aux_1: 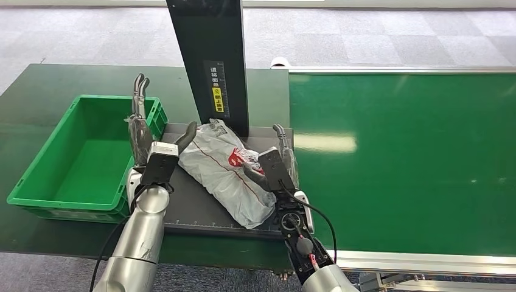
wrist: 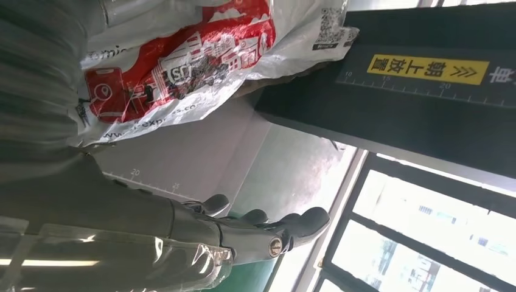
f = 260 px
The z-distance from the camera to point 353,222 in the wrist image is two hundred forty-one centimetres.
